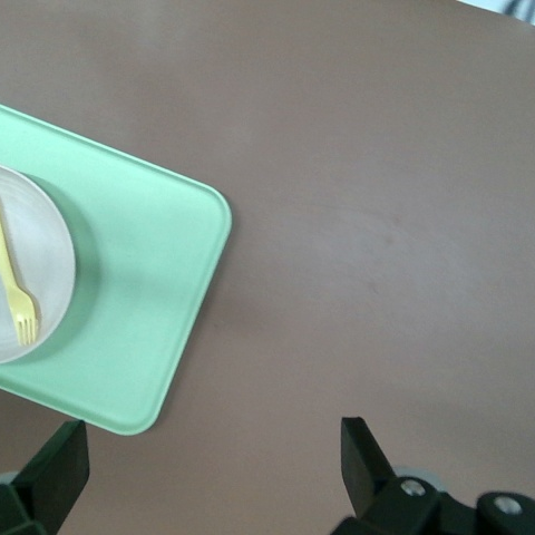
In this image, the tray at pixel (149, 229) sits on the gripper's left.
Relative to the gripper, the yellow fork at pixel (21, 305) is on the left.
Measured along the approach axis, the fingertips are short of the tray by 272 mm.
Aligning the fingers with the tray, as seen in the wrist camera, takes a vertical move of 69 mm up.
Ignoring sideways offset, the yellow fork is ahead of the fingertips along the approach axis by 266 mm.
